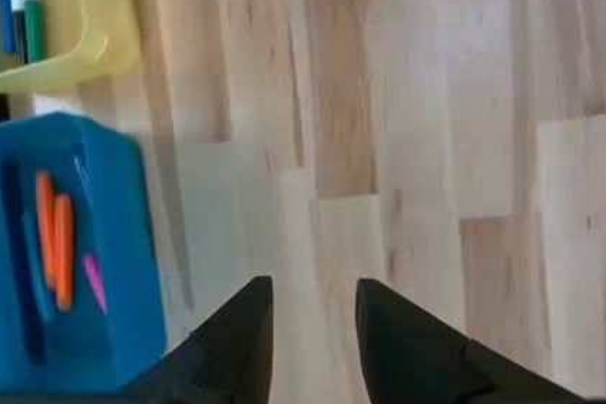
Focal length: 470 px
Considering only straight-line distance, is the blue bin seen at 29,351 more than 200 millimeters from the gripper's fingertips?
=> Yes.
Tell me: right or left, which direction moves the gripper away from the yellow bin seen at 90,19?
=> right
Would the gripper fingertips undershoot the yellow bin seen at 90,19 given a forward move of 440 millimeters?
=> No.
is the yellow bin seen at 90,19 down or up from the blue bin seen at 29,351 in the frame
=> up
